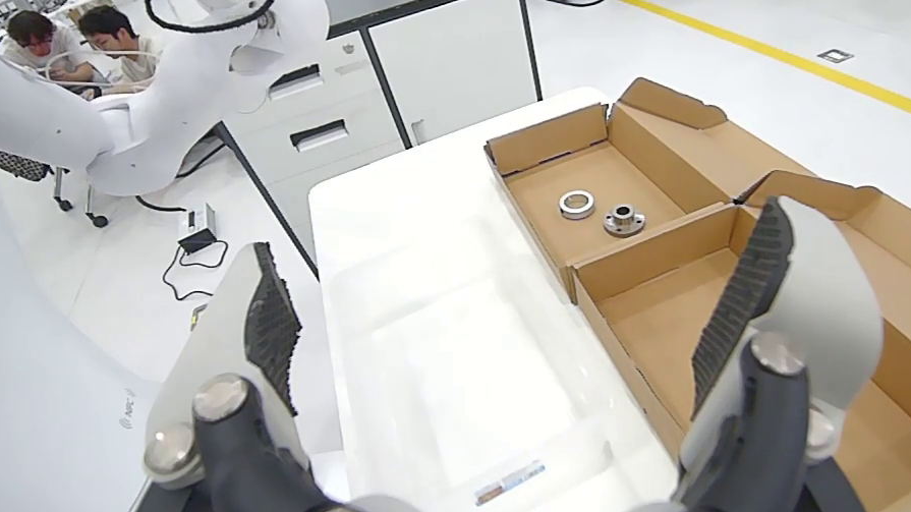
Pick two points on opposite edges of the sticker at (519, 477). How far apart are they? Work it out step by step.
True size ≈ 6.8 cm
Edges: (475, 500), (544, 465)
Size in the image = sqrt((544 - 475)^2 + (500 - 465)^2) = 77 px
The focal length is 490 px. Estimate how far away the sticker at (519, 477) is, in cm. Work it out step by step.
Depth = focal length * true size / size in the image = 490 * 6.8 / 77 = 43.3 cm
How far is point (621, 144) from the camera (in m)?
0.801
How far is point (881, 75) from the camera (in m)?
2.211
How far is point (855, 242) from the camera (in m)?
0.628
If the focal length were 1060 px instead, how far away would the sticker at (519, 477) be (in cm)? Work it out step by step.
Depth = focal length * true size / size in the image = 1060 * 6.8 / 77 = 93.6 cm
